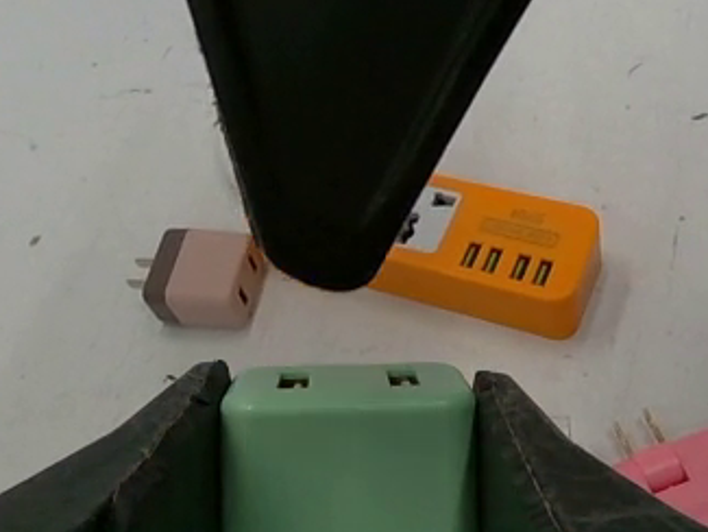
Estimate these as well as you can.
- To crop away whatever lies beyond the orange power strip, on the side opposite the plug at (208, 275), which edge of the image would you trim, left or right?
Options: right | left
- right
- Could the gripper sweep through the whole right half of the photo and hit the orange power strip?
Options: no | yes
- yes
